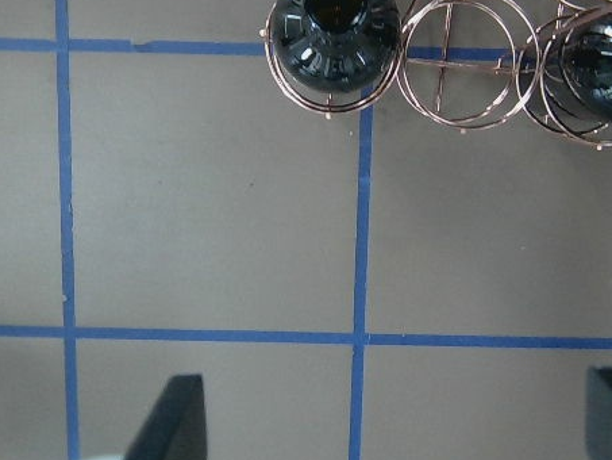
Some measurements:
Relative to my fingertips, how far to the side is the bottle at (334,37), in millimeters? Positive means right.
-17
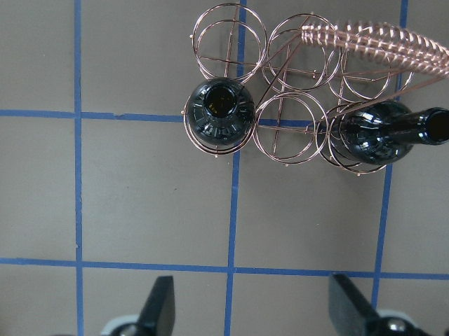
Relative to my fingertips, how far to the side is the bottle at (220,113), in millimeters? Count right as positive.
-16
